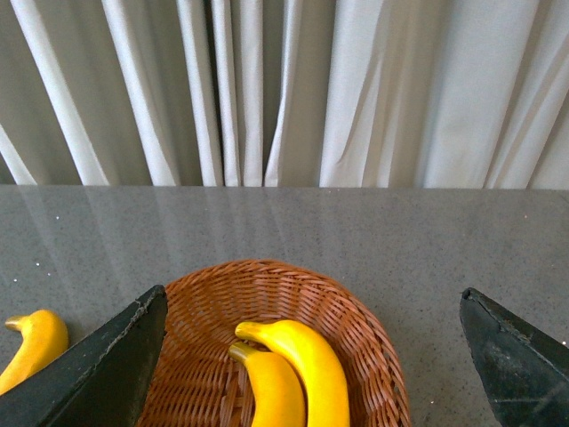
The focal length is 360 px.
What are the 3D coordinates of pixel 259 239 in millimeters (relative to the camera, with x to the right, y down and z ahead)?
(-37, 32, 516)

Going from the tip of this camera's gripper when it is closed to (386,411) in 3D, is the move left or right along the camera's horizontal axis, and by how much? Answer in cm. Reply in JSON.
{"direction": "right", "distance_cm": 6.4}

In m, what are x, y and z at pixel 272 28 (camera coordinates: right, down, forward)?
(-0.017, -0.271, 0.503)

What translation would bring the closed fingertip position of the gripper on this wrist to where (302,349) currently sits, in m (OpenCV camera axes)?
(0.008, 0.089, 0.200)

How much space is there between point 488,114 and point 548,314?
30.4 cm

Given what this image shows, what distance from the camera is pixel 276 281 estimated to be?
364 millimetres

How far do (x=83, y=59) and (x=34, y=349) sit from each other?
17.92 inches

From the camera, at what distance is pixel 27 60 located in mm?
565

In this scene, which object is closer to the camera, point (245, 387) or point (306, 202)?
point (245, 387)

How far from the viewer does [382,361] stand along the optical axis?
0.887 feet

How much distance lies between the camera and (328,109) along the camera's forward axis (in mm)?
554

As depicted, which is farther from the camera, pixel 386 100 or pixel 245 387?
pixel 386 100

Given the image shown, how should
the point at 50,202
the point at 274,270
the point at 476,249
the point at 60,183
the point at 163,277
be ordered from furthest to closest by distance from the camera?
the point at 60,183
the point at 50,202
the point at 476,249
the point at 163,277
the point at 274,270

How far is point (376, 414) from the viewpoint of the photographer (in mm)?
255

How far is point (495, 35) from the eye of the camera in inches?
18.62

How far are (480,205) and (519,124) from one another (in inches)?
5.38

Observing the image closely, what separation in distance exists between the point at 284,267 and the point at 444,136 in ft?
1.251

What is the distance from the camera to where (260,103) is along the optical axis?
552 mm

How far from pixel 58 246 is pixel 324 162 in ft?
1.422

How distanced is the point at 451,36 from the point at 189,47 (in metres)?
0.375

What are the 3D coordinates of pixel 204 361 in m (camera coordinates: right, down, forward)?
(-0.075, 0.136, 0.333)

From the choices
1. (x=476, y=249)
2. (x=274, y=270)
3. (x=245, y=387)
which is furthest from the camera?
(x=476, y=249)

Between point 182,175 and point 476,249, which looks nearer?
point 476,249

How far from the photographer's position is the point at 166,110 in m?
0.602

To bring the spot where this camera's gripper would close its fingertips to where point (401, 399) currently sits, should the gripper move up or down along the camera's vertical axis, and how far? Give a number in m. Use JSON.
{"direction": "down", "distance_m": 0.104}

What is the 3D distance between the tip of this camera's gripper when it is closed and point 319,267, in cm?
36.6

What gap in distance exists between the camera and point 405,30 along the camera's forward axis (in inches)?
19.22
